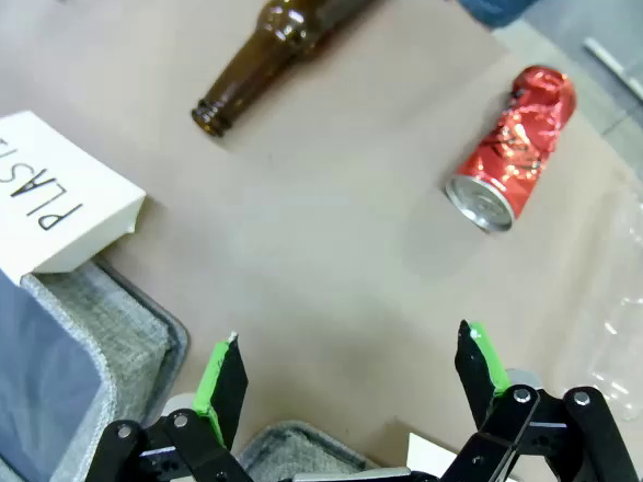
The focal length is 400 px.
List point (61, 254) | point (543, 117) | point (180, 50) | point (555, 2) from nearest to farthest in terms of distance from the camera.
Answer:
point (61, 254) < point (543, 117) < point (180, 50) < point (555, 2)

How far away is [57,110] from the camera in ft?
0.815

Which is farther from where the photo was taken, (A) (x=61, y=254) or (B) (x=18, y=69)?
(B) (x=18, y=69)

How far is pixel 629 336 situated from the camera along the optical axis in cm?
27.0

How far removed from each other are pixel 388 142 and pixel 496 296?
0.433 ft

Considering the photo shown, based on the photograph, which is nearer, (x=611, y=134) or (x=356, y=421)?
(x=356, y=421)

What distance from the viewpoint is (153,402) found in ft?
0.735

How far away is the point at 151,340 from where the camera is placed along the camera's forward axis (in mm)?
197

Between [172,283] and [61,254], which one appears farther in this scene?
[172,283]

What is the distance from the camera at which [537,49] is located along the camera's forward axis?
51.41 inches

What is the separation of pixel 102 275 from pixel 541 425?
0.743ft

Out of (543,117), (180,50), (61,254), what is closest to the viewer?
(61,254)

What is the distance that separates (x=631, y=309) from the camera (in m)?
0.273

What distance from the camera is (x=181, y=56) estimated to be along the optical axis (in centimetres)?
26.1

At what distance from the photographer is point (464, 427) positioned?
248mm

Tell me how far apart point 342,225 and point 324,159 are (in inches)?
1.79

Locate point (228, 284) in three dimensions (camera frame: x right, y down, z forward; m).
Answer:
(-0.059, 0.027, 0.247)

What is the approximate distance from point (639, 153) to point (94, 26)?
6.369 ft

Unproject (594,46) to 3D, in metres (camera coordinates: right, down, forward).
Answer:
(1.135, -0.824, 1.249)

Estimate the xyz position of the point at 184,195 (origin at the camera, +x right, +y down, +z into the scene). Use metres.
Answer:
(-0.090, -0.030, 0.250)

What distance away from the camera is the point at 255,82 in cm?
22.9

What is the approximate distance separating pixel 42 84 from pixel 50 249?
18.9cm

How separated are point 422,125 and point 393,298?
0.123 meters
